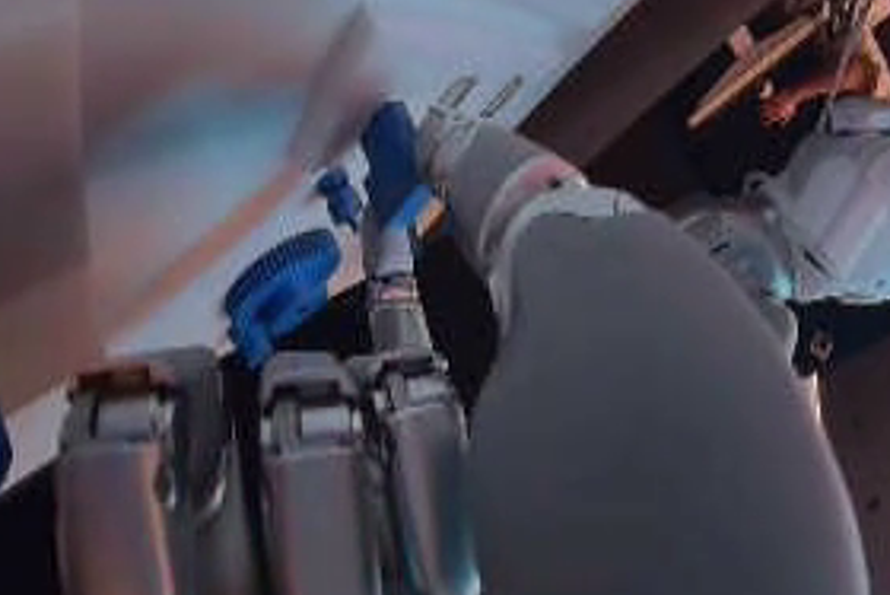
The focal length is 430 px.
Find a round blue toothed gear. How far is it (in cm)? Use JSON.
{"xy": [284, 287], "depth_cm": 18.7}
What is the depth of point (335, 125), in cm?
12.2
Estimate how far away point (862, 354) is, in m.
2.229
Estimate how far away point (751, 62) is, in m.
1.149
